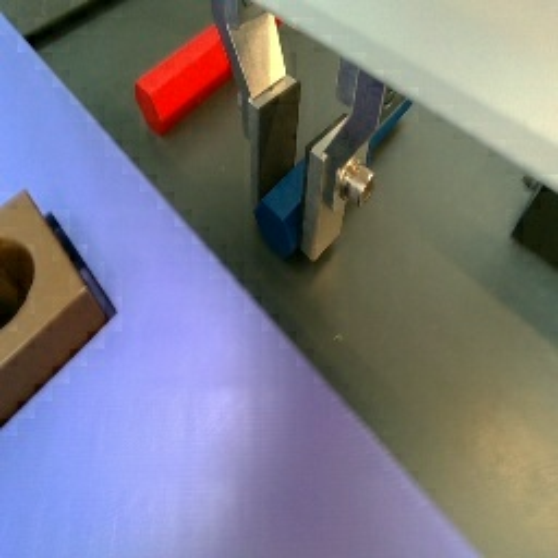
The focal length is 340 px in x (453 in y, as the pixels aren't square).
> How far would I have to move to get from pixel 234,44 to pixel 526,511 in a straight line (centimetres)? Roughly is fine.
Around 15cm, point to point.
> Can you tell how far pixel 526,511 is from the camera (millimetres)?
Maybe 108mm.
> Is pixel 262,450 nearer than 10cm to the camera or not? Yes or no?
yes
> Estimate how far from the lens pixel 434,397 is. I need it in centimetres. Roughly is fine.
It's 12cm away.
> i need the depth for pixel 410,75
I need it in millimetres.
64mm from the camera.
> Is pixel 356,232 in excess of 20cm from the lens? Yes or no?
no
